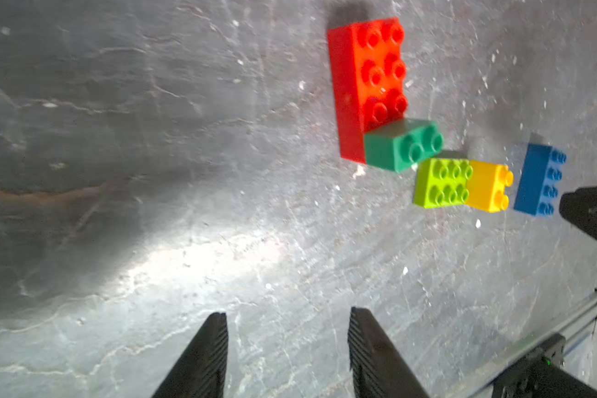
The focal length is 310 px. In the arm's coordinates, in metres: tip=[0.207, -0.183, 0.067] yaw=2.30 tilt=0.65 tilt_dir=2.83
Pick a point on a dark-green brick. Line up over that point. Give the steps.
Dark-green brick: at (398, 152)
Going straight down, the gripper lands at: (220, 259)
Offset right in the image ~ 0.070 m
Offset up in the image ~ 0.046 m
Image right, in the arm's axes = (cos(yaw), sin(yaw)) = (cos(2.30), sin(2.30)) = (-0.666, 0.746)
Image up, in the arm's axes = (-sin(yaw), cos(yaw)) = (-0.746, -0.666)
Move = offset right * image right + offset up * image up = 0.070 * (-0.666, 0.746) + 0.046 * (-0.746, -0.666) = (-0.081, 0.022) m
Target = tip + move = (0.207, -0.183) + (-0.081, 0.022) = (0.126, -0.161) m
Distance to move = sqrt((-0.081)**2 + 0.022**2) = 0.084 m
Lined up already (within 0.02 m)? 0.084 >= 0.02, so no
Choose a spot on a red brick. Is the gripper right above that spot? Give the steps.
Red brick: at (369, 75)
Going straight down, the gripper lands at: (220, 259)
Offset right in the image ~ 0.065 m
Offset up in the image ~ 0.079 m
Image right, in the arm's axes = (cos(yaw), sin(yaw)) = (cos(2.30), sin(2.30)) = (-0.666, 0.746)
Image up, in the arm's axes = (-sin(yaw), cos(yaw)) = (-0.746, -0.666)
Move = offset right * image right + offset up * image up = 0.065 * (-0.666, 0.746) + 0.079 * (-0.746, -0.666) = (-0.102, -0.004) m
Target = tip + move = (0.207, -0.183) + (-0.102, -0.004) = (0.105, -0.187) m
Distance to move = sqrt((-0.102)**2 + (-0.004)**2) = 0.102 m
Lined up (within 0.02 m)? 0.102 >= 0.02, so no
